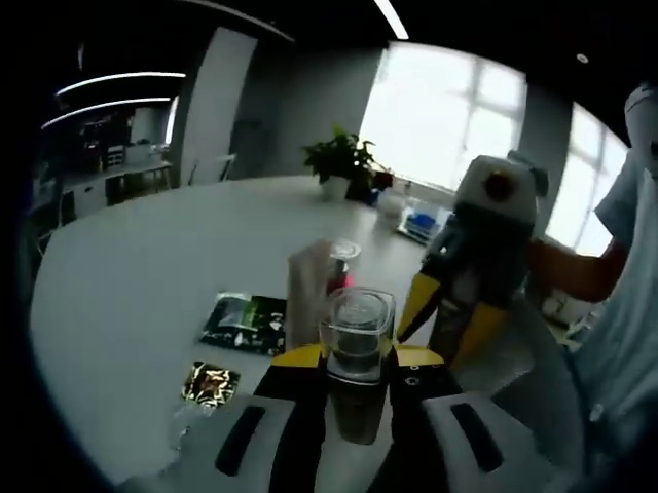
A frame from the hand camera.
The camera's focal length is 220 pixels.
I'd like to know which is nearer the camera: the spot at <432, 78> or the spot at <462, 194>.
Of the spot at <432, 78> and the spot at <462, 194>, the shallower in depth is the spot at <462, 194>.
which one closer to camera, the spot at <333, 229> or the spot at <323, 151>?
The nearer to the camera, of the spot at <333, 229> and the spot at <323, 151>, is the spot at <333, 229>.
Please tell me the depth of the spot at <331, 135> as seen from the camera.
Seen from the camera, the spot at <331, 135> lies at a depth of 2.32 m.
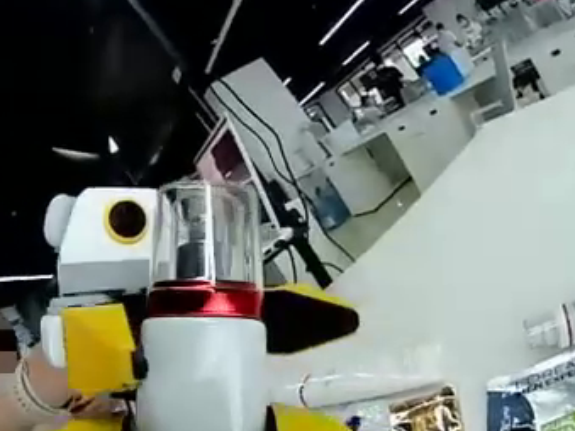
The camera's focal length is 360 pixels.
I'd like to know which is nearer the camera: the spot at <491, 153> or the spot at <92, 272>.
Of the spot at <491, 153> and the spot at <92, 272>, the shallower in depth is the spot at <92, 272>.
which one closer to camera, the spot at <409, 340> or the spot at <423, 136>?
The nearer to the camera, of the spot at <409, 340> and the spot at <423, 136>, is the spot at <409, 340>.
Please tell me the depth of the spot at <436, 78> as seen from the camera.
Seen from the camera, the spot at <436, 78> lies at a depth of 2.50 m.
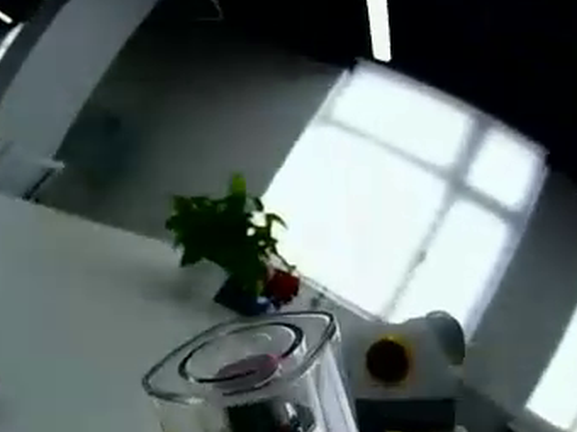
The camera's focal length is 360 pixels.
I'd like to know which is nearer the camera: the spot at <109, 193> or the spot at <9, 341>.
Of the spot at <109, 193> and the spot at <9, 341>, the shallower in depth is the spot at <9, 341>.
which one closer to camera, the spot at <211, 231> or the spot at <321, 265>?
The nearer to the camera, of the spot at <211, 231> and the spot at <321, 265>, is the spot at <211, 231>.
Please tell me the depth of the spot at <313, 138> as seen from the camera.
Seen from the camera, the spot at <313, 138> lies at a depth of 2.58 m.
